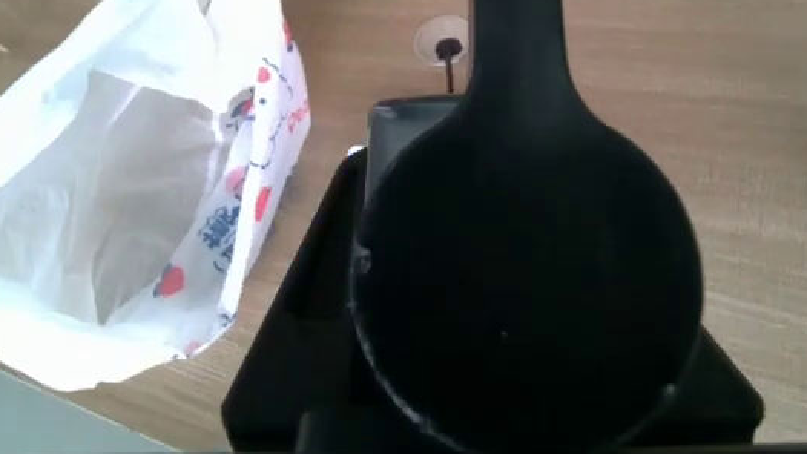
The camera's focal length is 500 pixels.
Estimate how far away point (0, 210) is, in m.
0.395
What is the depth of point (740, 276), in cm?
32.8
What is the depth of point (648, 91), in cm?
40.1
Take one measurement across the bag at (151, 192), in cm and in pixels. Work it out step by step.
True span ≈ 20.7 cm
Opposite edges: (26, 73), (243, 281)
Apparent span = √((243 - 26)² + (281 - 73)²) = 301 px
